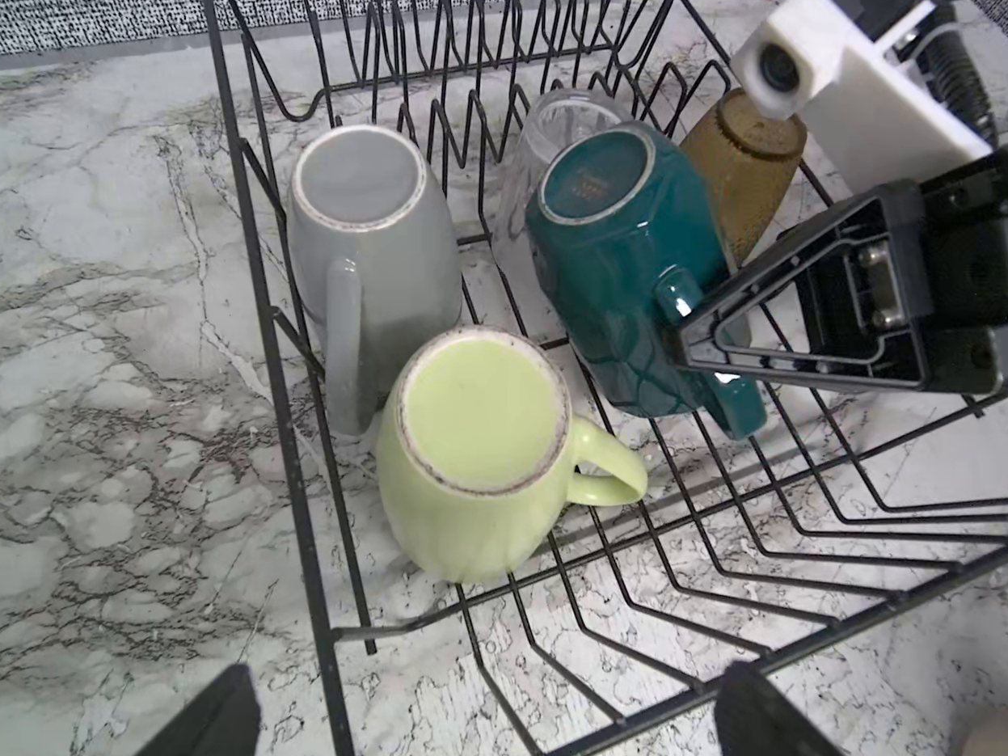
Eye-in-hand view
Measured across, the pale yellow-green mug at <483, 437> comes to 7.0 cm.
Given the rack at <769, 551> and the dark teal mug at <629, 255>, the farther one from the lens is the rack.
